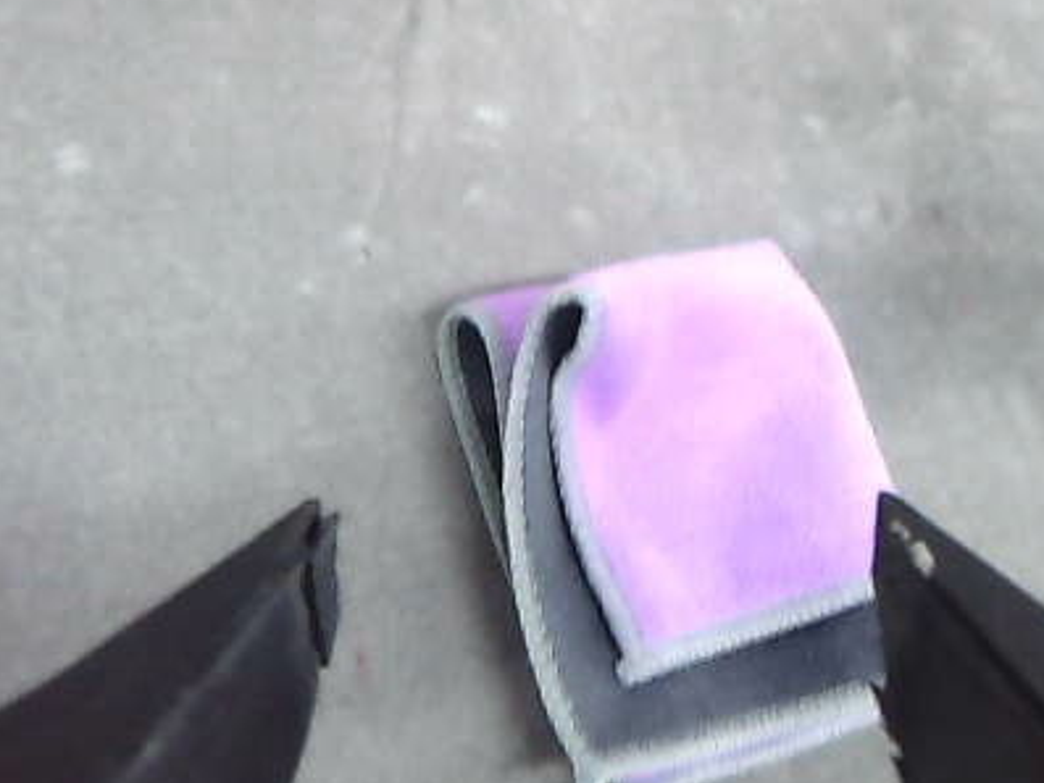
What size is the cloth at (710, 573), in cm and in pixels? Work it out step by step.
True span ≈ 13.7 cm
Opposite edges: (611, 265), (771, 761)
Span in pixels = √((771 − 611)² + (761 − 265)²) = 521 px
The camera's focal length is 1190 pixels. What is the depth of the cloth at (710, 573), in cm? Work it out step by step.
Distance from the camera = focal length × true span / span in pixels = 1190 × 13.7 / 521 = 31.3 cm
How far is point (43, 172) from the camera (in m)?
0.319
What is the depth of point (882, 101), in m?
0.467
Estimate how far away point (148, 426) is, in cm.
29.5
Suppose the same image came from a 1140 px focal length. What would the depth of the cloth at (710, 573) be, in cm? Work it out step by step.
Distance from the camera = focal length × true span / span in pixels = 1140 × 13.7 / 521 = 30.0 cm
